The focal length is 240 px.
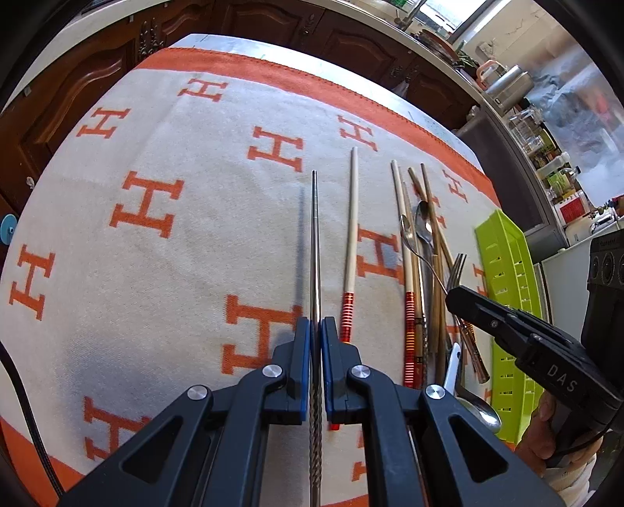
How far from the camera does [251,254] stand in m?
0.144

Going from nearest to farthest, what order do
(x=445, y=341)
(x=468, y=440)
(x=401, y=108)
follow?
(x=468, y=440), (x=445, y=341), (x=401, y=108)

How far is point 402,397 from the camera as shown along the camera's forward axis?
0.068m

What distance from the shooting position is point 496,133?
2.010ft

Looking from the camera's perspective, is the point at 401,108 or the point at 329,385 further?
the point at 401,108

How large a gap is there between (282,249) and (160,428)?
124 mm

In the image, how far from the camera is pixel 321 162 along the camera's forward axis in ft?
0.642

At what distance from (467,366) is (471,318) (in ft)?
0.342

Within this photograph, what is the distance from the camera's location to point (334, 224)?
0.177m

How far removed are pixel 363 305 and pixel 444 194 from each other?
211mm

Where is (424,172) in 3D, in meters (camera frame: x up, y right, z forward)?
(0.107, 0.131, 0.241)

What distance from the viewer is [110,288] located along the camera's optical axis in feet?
0.335

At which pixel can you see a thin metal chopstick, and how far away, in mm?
(315, 234), 161 mm

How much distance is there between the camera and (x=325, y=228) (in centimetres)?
17.2

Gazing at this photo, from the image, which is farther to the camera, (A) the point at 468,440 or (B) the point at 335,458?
(B) the point at 335,458

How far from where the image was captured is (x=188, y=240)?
0.430ft

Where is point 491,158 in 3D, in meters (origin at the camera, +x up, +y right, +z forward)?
(0.401, 0.687, 0.651)

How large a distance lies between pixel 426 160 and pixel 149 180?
0.323m

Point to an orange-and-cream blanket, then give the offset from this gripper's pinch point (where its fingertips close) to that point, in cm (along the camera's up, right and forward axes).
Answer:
(176, 234), offset (5.3, -8.1, -0.2)
